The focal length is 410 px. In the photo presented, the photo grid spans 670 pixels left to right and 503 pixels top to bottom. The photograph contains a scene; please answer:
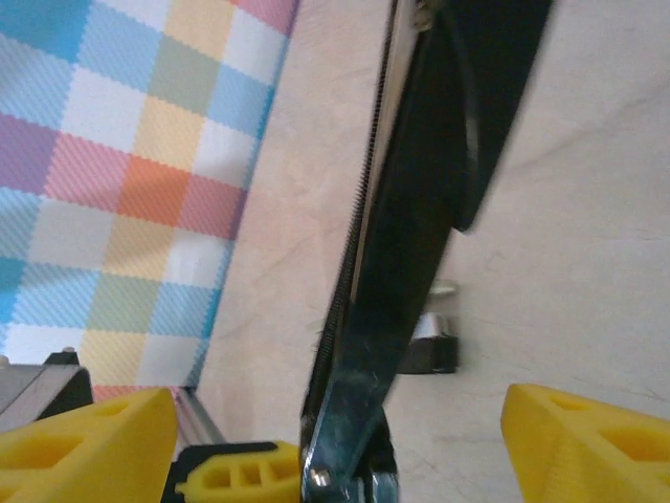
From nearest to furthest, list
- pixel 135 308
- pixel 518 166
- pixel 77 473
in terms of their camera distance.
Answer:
pixel 77 473
pixel 518 166
pixel 135 308

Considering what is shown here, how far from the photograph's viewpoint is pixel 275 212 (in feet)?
1.79

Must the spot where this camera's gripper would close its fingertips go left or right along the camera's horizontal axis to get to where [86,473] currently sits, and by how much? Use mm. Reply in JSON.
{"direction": "left", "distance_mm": 39}

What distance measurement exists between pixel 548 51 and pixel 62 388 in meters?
0.33

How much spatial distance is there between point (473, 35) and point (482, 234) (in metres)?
0.23

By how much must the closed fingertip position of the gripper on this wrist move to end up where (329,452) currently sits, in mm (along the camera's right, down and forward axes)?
(-2, 23, 26)

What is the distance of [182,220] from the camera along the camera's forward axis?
0.64 metres

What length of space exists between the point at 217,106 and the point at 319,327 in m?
0.41

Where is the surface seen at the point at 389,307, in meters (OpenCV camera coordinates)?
(0.015, 0.013, 0.102)

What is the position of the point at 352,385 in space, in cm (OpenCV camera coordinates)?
(0.6, 3.5, 10.9)

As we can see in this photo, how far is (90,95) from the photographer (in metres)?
0.54

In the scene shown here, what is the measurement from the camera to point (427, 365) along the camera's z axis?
278 mm

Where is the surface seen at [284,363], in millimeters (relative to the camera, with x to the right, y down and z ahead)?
(-51, 123, 461)

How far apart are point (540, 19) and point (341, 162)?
0.38 meters

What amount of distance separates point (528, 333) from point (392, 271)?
0.644ft

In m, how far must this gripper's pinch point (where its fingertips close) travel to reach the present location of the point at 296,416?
0.36

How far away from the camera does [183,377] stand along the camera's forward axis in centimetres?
69.3

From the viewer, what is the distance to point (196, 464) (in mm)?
156

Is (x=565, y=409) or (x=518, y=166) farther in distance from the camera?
(x=518, y=166)

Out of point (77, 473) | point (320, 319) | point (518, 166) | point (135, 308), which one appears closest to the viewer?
point (77, 473)

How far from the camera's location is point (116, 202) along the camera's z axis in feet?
1.91

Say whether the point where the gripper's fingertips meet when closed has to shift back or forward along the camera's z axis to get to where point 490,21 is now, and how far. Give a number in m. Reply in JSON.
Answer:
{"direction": "back", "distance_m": 0.017}

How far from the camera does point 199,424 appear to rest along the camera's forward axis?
605mm

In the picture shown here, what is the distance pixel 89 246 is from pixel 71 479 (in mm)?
597

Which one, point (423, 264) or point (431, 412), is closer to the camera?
point (423, 264)

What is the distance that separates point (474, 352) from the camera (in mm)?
281

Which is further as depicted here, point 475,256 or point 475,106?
point 475,256
